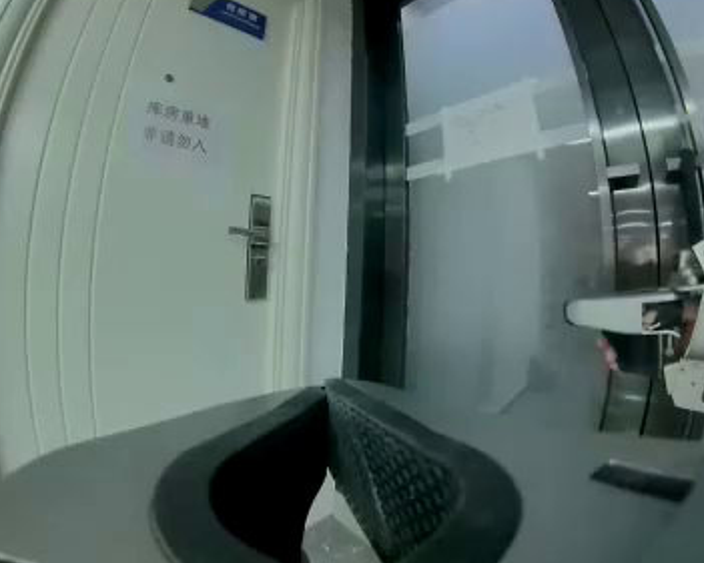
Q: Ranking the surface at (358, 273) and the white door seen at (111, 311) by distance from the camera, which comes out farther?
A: The surface at (358, 273) is more distant.
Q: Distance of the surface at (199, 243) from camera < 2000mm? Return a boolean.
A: true
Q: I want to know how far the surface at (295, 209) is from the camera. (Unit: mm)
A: Its depth is about 968mm.
